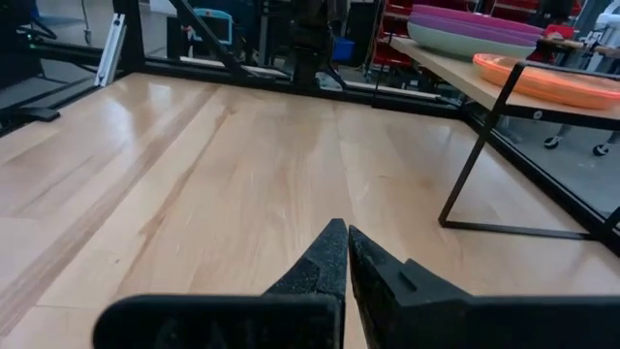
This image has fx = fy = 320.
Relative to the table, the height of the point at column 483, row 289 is 0 mm.
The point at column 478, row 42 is 170 mm above the table.
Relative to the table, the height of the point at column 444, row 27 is 179 mm.
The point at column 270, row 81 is 18 mm above the table.
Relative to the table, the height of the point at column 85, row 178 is 0 mm.
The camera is 203 mm above the table.
